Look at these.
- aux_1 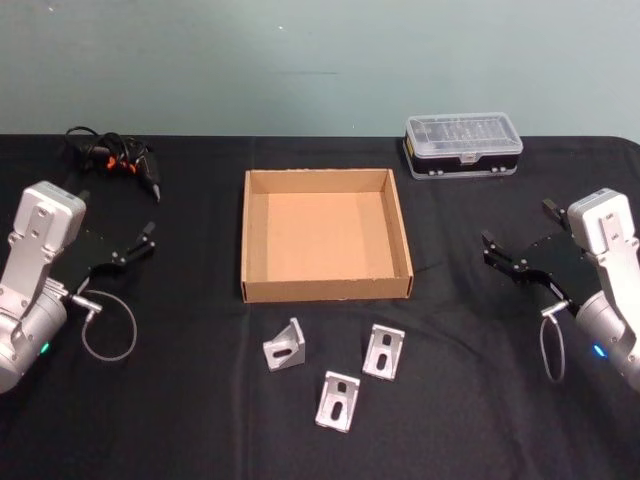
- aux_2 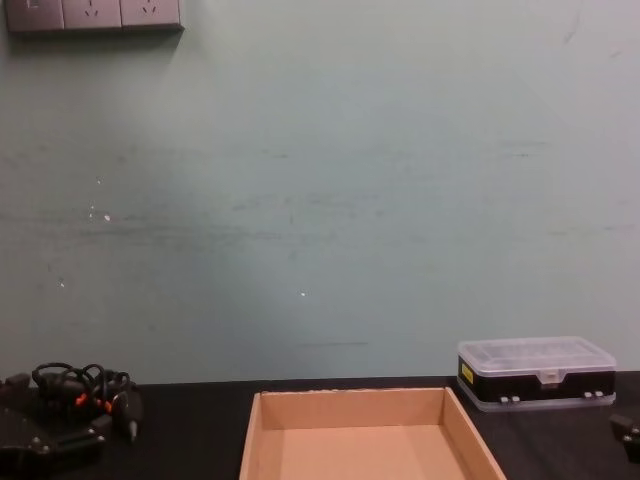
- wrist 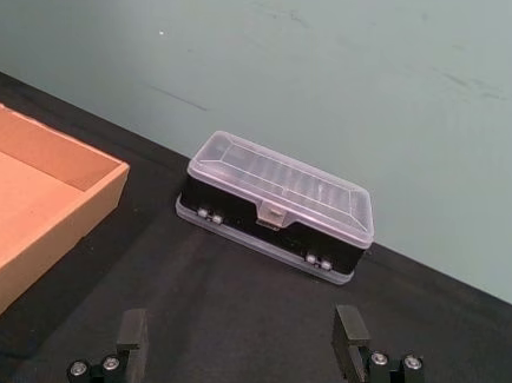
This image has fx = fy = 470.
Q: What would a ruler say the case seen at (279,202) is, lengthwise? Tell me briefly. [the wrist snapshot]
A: The object referred to as the case seen at (279,202) is roughly 0.151 m long.
